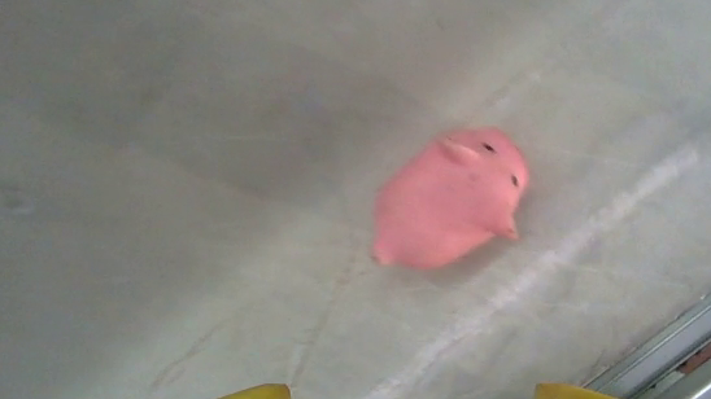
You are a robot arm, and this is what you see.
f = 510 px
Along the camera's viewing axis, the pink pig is 132 millimetres out.
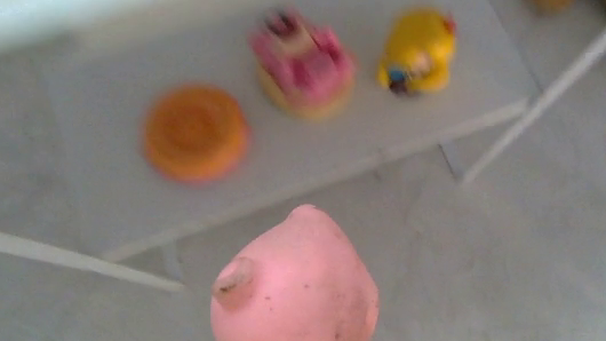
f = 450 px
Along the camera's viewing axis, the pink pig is 65 millimetres out.
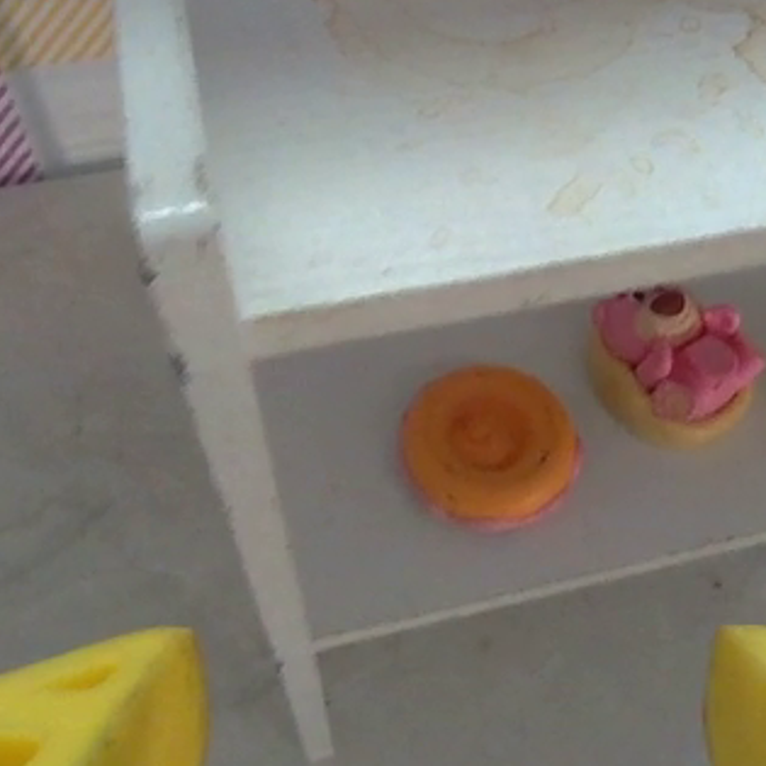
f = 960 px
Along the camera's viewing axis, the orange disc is 317 millimetres out.
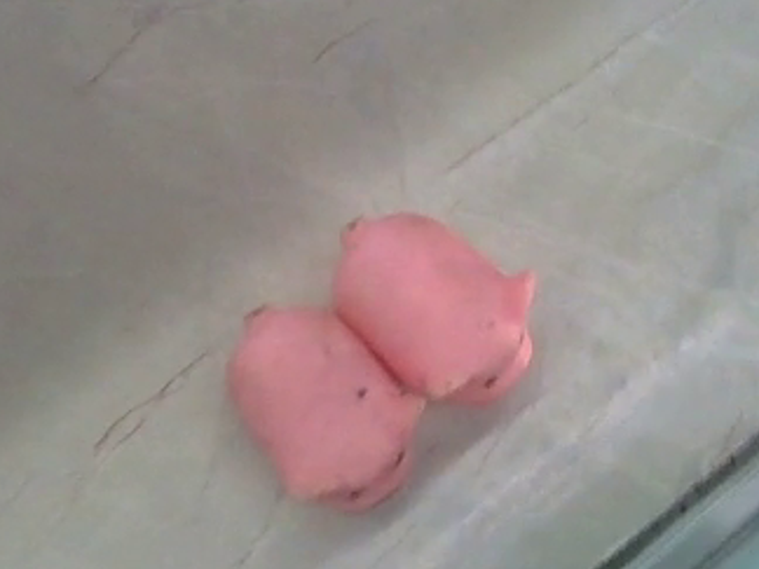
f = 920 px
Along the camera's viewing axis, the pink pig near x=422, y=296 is 183 millimetres out.
